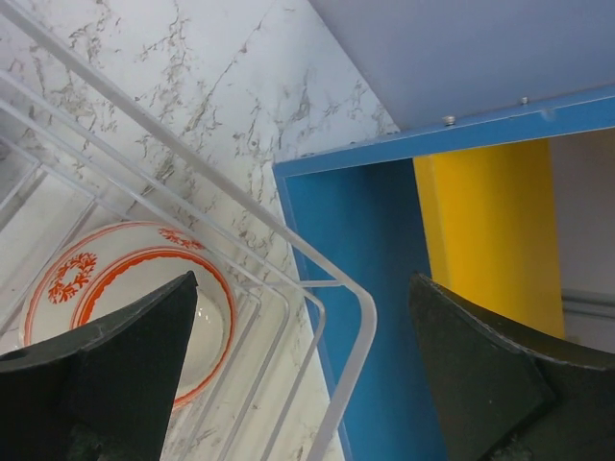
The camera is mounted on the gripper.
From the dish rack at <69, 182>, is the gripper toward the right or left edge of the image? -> right
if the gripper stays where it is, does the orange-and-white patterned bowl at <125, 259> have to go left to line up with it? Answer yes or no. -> No.
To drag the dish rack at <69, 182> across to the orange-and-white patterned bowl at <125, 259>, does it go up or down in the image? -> down
